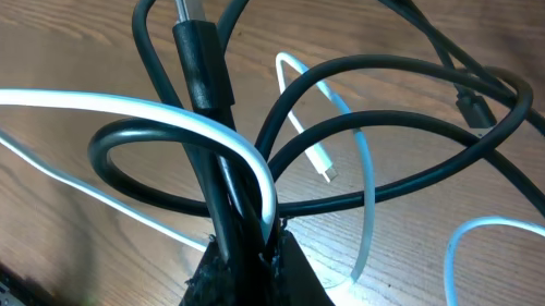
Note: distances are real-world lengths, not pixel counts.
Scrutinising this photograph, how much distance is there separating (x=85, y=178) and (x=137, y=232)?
0.117 meters

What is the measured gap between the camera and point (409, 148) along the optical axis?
1.090ft

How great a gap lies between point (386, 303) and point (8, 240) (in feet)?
1.840

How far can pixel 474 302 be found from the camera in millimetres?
314

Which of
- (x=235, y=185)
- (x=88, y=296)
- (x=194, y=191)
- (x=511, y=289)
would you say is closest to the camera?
(x=235, y=185)

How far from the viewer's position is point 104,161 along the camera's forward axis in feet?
0.277

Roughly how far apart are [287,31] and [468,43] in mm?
168

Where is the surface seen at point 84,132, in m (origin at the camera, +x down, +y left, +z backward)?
(-0.029, 0.266, -0.477)

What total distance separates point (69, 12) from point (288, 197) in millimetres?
430

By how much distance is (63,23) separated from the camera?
49.8cm

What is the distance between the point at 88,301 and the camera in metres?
0.468

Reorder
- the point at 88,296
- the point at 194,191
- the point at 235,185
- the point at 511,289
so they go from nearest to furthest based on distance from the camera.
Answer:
the point at 235,185 < the point at 511,289 < the point at 194,191 < the point at 88,296

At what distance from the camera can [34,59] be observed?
521 mm

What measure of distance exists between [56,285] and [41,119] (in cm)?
24.9

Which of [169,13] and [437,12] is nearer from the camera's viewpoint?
[437,12]

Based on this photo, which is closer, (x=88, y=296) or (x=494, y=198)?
(x=494, y=198)

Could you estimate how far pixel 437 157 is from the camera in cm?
32.4

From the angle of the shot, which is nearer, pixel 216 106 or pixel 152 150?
pixel 216 106

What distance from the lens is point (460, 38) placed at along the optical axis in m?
0.319

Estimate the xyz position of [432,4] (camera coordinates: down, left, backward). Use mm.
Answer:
(-135, -144, -327)

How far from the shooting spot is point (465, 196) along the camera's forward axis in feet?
1.039

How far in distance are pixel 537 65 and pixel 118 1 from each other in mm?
476

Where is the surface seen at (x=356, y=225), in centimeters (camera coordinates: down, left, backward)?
(6.9, -7.9, -34.8)
